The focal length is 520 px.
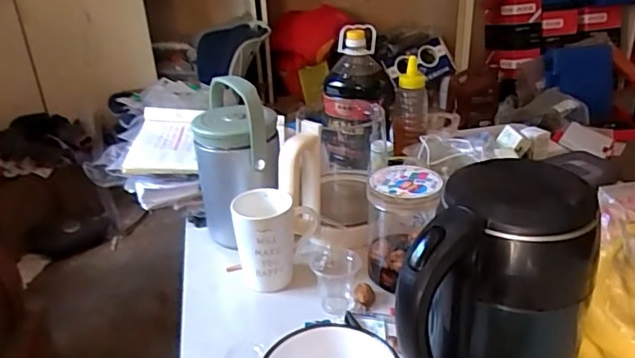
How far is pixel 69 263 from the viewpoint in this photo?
1528 millimetres

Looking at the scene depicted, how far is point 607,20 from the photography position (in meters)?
2.305

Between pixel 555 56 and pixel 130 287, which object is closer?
pixel 130 287

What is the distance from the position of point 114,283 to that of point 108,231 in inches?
9.45

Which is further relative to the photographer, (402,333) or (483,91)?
(483,91)

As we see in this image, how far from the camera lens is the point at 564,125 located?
6.609 ft

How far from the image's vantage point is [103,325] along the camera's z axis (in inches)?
51.61

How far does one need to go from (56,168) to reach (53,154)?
46 mm

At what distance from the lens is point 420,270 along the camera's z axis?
0.409 meters

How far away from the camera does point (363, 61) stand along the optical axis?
3.346 ft

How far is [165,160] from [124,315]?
1.993ft

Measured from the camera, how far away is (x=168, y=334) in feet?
4.205

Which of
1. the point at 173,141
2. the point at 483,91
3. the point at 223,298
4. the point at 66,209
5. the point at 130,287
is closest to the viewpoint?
the point at 223,298

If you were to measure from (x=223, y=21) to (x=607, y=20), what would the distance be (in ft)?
5.482

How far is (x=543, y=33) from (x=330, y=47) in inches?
39.20

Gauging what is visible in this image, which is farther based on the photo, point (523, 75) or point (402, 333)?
point (523, 75)

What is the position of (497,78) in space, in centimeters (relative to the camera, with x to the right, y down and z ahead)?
(81.3, -45.4, 236.2)

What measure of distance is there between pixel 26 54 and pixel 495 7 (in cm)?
192.2

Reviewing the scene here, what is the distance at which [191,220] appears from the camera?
896 millimetres

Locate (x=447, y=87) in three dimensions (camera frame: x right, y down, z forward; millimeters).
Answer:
(571, -402, 2290)

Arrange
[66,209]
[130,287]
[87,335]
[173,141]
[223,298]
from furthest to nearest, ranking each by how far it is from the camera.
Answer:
[66,209]
[130,287]
[87,335]
[173,141]
[223,298]

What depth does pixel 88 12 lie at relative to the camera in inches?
69.78

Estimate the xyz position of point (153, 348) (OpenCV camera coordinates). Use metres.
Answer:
(-0.385, 0.399, 1.231)
